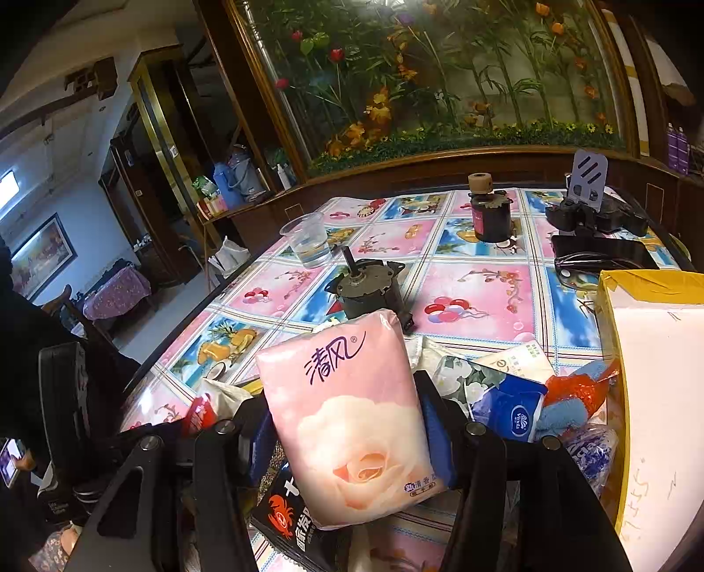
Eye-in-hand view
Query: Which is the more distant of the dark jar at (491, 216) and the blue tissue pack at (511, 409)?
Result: The dark jar.
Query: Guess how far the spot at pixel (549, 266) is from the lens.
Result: 0.254m.
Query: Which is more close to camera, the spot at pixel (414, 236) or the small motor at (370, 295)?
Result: The small motor at (370, 295).
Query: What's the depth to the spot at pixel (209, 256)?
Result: 2.120m.
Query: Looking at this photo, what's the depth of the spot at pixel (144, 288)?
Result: 2.927m.
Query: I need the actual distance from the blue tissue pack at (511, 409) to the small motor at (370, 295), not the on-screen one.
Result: 0.145m.
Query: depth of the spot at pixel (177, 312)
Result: 2.617m.
